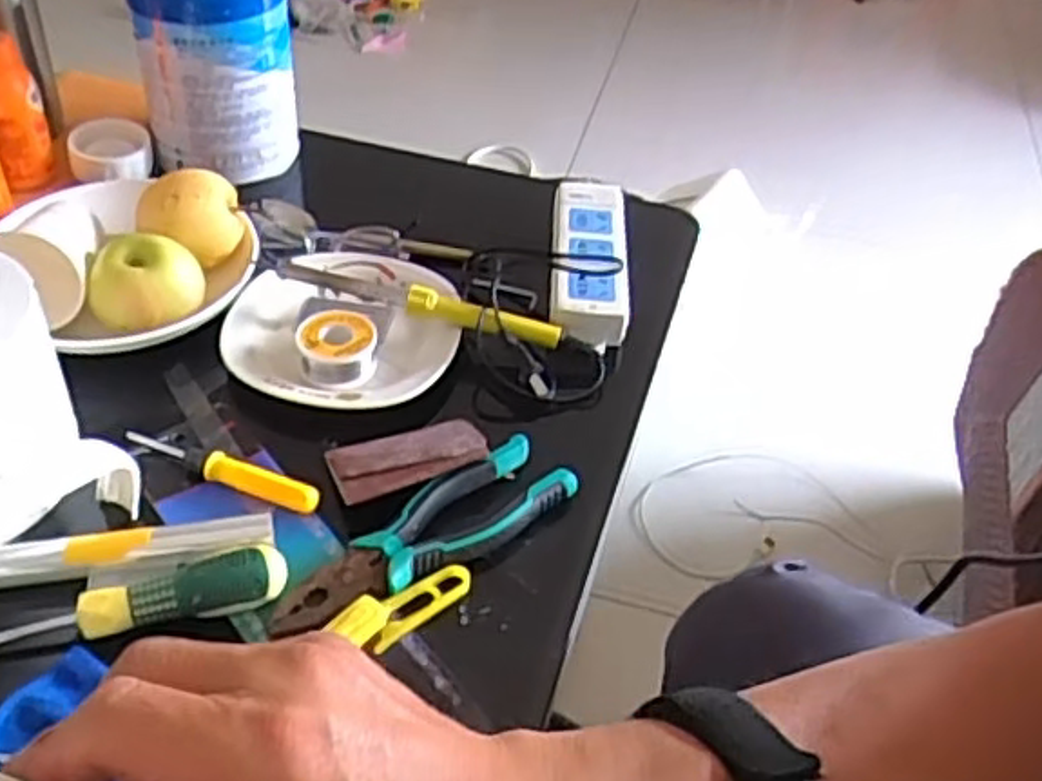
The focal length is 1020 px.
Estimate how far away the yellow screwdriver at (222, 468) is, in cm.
63.1
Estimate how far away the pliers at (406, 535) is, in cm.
59.2
